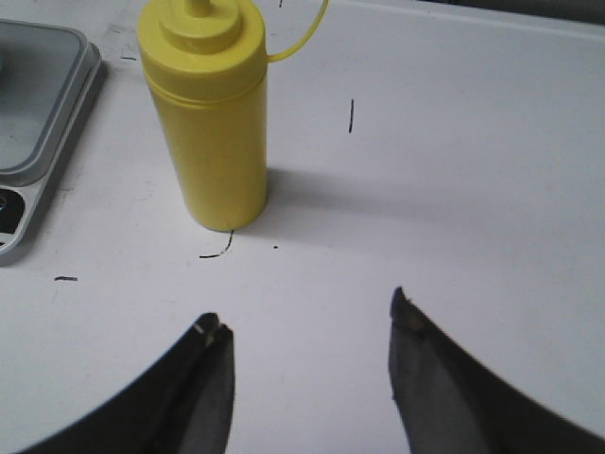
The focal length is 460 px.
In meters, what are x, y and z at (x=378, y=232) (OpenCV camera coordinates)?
(0.062, 0.013, 0.362)

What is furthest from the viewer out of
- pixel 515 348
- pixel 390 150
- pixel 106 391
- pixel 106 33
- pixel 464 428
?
pixel 106 33

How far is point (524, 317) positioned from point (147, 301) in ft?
0.873

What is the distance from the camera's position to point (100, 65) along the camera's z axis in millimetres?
421

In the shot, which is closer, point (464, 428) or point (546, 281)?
point (464, 428)

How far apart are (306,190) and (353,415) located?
0.554 feet

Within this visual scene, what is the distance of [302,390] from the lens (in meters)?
0.303

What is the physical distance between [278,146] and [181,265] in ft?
0.424

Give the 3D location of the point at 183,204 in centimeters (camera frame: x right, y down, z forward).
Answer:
(-9.0, -0.9, 36.2)

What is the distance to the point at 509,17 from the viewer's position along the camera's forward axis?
48.7 centimetres

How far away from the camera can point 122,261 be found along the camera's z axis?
33.6 centimetres

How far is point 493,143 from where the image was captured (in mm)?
410

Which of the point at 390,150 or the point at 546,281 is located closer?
the point at 546,281

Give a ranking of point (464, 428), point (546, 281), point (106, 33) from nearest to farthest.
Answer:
point (464, 428) < point (546, 281) < point (106, 33)

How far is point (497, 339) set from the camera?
32.7 cm

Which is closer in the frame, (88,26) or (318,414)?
(318,414)

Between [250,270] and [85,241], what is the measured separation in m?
0.121

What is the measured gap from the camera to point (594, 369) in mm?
321

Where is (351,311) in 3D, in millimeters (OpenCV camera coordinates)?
(37, 68, 330)

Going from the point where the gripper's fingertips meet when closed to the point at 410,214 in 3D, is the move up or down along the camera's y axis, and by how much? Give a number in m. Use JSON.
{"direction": "up", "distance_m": 0.033}

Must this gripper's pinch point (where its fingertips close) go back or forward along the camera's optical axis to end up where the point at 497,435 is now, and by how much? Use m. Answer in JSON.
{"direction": "back", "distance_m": 0.054}

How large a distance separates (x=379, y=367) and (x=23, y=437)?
0.223 metres

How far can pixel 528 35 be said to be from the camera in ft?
1.571

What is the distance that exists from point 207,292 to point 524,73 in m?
0.362

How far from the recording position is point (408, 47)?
1.509 feet

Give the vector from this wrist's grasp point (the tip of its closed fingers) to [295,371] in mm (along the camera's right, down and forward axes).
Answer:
(-6, 70, 191)

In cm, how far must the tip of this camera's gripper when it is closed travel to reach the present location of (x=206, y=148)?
16.7
